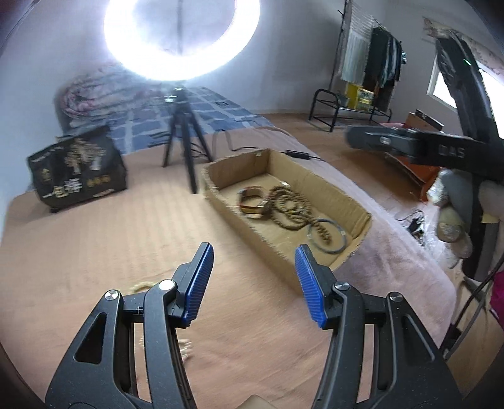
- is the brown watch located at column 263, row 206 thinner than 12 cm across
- Yep.
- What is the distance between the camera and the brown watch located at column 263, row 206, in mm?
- 322 mm.
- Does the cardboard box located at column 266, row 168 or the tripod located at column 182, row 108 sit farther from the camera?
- The cardboard box lies farther out.
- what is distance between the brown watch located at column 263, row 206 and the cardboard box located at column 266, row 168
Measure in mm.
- I'd say 135 mm.
